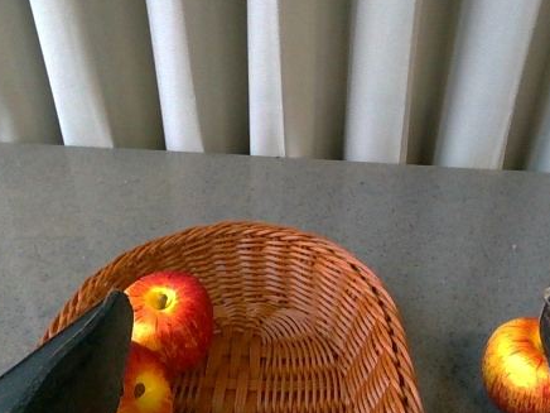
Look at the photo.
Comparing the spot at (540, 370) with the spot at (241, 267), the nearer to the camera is the spot at (540, 370).
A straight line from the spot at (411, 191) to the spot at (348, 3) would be 24.5 cm long.
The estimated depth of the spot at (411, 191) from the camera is 62.8 cm.
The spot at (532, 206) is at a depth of 59.7 cm.
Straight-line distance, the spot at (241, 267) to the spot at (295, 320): 6.4 cm.
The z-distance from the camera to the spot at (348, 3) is 61.2 cm.
